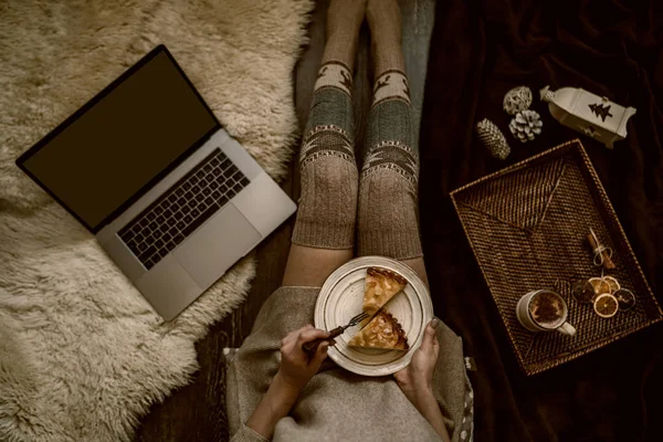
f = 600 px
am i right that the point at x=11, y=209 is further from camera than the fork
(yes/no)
yes
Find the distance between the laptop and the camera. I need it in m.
1.27
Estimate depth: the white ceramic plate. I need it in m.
1.15
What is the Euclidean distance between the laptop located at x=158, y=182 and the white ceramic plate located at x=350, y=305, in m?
0.48
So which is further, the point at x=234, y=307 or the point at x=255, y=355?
point at x=234, y=307
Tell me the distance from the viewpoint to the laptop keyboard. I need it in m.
1.29
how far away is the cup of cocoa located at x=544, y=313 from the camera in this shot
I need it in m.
1.17
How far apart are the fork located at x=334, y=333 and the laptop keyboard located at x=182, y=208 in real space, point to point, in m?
0.47
